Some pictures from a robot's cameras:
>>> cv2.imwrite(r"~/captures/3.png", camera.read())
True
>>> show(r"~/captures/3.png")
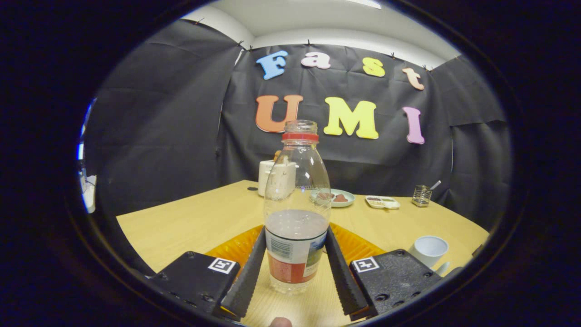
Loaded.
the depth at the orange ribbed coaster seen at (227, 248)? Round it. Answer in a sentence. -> Along the camera's viewing axis, the orange ribbed coaster seen at (227, 248) is 4 in out.
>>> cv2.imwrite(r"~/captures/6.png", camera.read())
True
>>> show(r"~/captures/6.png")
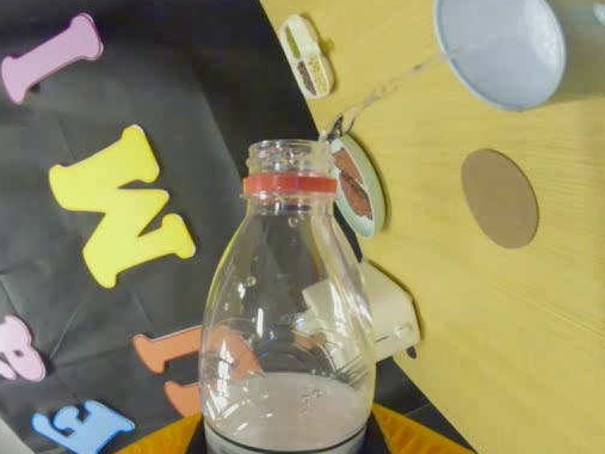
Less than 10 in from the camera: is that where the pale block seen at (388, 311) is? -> No.
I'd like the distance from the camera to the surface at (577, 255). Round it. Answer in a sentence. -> The distance from the camera to the surface at (577, 255) comes out to 11 in.
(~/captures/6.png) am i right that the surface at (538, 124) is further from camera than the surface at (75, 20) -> No.
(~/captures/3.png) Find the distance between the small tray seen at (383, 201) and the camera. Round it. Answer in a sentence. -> The small tray seen at (383, 201) has a depth from the camera of 22 in.
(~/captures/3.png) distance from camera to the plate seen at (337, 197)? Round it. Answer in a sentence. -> Along the camera's viewing axis, the plate seen at (337, 197) is 24 in out.
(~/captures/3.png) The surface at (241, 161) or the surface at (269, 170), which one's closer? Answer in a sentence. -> Checking the surface at (269, 170) against the surface at (241, 161), the one with less depth is the surface at (269, 170).
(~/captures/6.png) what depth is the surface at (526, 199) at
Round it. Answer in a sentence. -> The estimated depth of the surface at (526, 199) from the camera is 13 in.
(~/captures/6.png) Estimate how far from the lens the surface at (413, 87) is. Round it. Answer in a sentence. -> The surface at (413, 87) appears at a camera distance of 17 in.
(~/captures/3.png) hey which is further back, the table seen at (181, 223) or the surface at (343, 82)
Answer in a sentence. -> Out of the table seen at (181, 223) and the surface at (343, 82), the one further from the camera is the surface at (343, 82).
